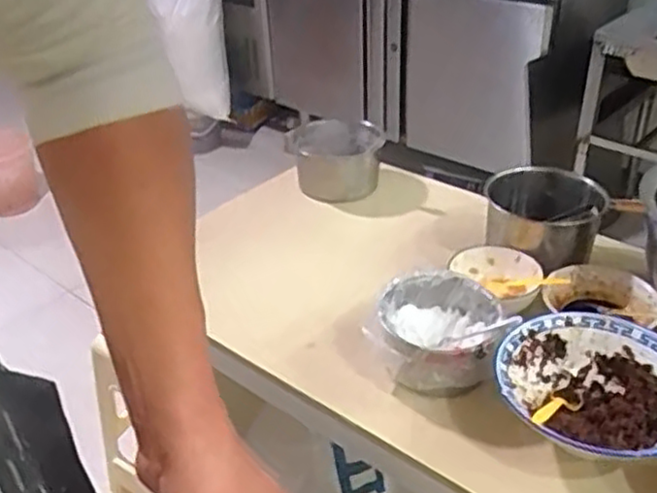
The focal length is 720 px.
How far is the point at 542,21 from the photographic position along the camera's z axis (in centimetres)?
176.0

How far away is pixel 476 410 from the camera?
75.2cm

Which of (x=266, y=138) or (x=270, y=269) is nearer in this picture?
(x=270, y=269)

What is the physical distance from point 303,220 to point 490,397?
18.14 inches

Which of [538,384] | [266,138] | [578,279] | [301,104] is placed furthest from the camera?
[266,138]

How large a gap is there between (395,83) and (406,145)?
19.0 centimetres

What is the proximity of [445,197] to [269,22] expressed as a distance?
4.823 ft

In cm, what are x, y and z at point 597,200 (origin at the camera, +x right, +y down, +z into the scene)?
(35.2, -6.0, 94.5)

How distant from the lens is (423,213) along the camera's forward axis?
109.1cm

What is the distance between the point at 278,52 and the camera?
2427 mm

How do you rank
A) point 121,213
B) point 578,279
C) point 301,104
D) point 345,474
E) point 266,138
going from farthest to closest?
point 266,138 → point 301,104 → point 345,474 → point 578,279 → point 121,213

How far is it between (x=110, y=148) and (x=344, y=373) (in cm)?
47.8

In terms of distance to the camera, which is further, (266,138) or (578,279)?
(266,138)

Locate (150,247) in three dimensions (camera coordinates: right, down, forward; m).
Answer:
(-0.096, 0.001, 0.386)

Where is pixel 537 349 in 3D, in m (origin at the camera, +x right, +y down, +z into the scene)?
(0.219, 0.108, 0.755)

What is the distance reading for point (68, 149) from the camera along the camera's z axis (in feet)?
1.33

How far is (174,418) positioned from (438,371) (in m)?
0.41

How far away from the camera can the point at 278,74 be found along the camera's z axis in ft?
8.26

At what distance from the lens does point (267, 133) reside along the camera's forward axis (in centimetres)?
277.8

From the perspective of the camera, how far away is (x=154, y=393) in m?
0.38

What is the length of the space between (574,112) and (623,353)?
118.1 cm

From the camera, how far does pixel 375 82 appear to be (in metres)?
2.19

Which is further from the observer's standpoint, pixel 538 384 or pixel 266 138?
pixel 266 138
